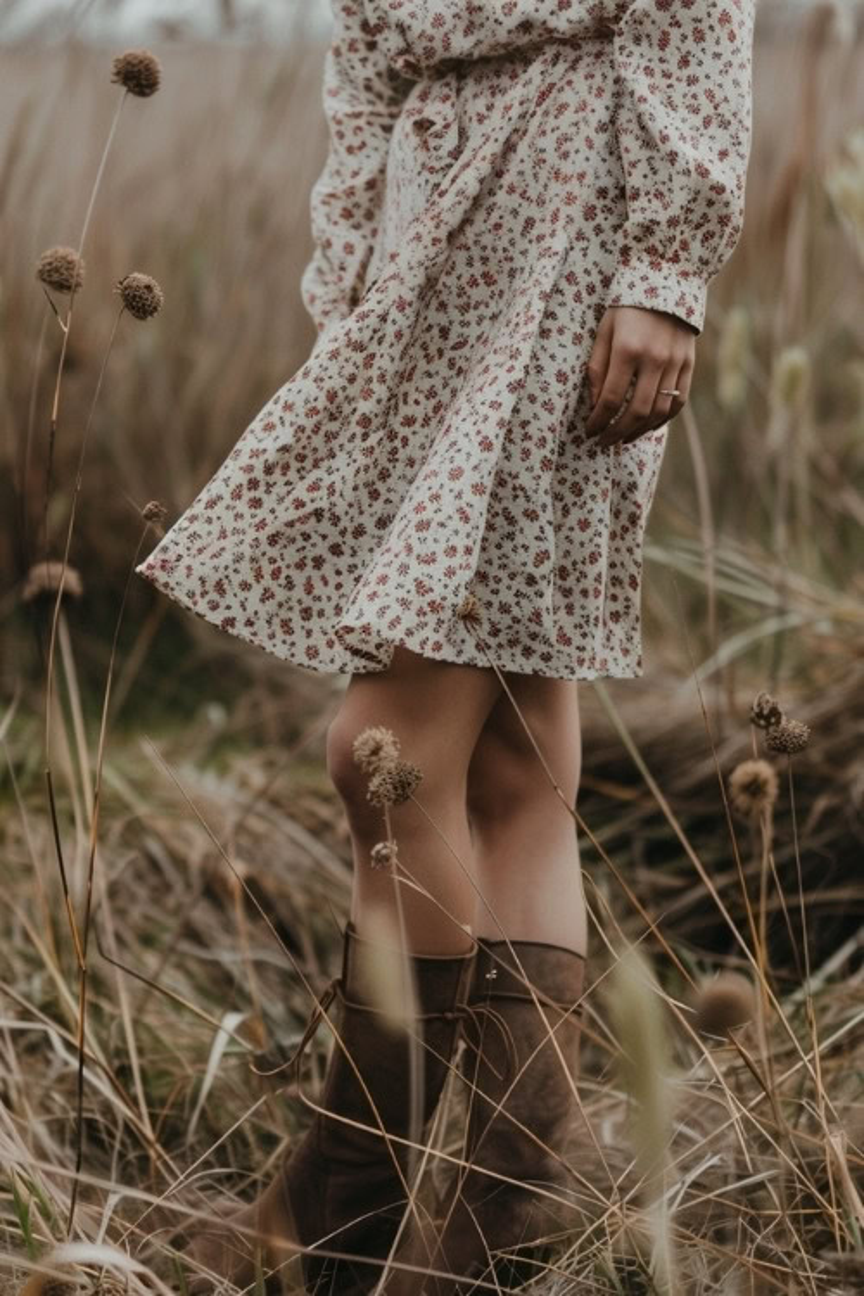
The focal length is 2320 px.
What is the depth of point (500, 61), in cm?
239.7
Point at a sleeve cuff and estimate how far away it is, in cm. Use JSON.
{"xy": [660, 291], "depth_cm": 228.6}
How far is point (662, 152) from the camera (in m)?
2.263
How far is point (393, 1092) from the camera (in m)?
2.501
